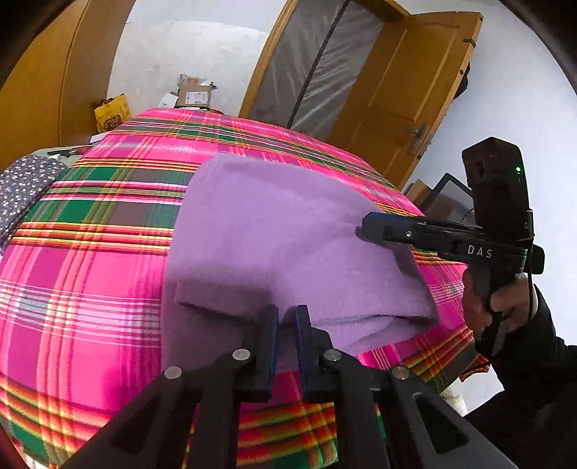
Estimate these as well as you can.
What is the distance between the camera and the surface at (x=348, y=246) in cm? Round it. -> 17 cm
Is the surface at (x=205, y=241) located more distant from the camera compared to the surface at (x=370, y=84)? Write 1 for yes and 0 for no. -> 0
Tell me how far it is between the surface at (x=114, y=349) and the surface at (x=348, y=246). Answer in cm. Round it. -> 18 cm
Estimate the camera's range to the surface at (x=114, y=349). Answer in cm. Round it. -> 9 cm
